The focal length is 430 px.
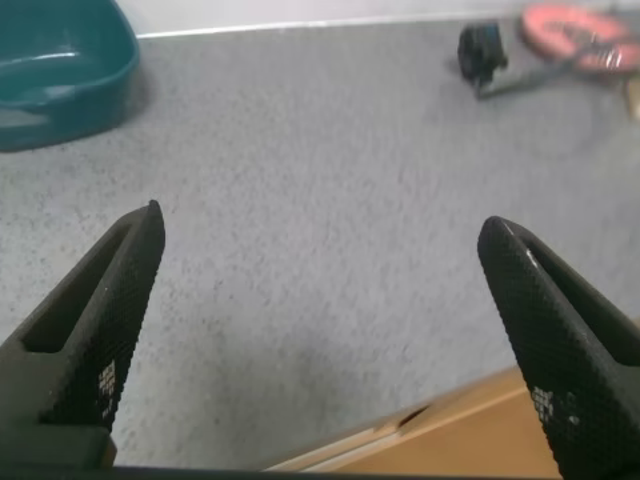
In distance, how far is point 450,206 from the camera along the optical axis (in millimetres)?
490

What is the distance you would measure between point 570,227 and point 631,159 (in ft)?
0.628

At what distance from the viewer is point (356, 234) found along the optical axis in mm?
441

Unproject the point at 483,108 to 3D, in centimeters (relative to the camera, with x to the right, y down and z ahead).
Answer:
(22.3, -18.1, 61.6)

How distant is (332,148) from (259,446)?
33.1cm

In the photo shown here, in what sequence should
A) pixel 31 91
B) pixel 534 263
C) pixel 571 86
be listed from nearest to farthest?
pixel 534 263 → pixel 31 91 → pixel 571 86

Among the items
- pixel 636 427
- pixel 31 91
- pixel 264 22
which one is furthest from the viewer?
pixel 264 22

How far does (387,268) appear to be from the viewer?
423mm

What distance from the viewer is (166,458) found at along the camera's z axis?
0.289 metres

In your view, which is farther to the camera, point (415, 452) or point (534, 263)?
point (415, 452)

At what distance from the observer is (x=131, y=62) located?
1.345ft

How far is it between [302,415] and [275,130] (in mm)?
323

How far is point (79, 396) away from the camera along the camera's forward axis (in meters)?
0.071

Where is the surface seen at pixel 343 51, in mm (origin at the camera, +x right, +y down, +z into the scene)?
(33, -277, 641)

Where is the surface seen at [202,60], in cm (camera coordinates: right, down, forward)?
(-15.8, -24.0, 56.8)

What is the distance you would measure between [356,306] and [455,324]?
0.092 metres

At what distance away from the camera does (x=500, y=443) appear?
342mm

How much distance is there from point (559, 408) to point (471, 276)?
36.2cm

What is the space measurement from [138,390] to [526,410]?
1.011 ft

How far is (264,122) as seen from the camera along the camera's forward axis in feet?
1.695

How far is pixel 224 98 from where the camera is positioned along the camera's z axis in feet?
1.735

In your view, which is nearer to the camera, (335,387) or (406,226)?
(335,387)
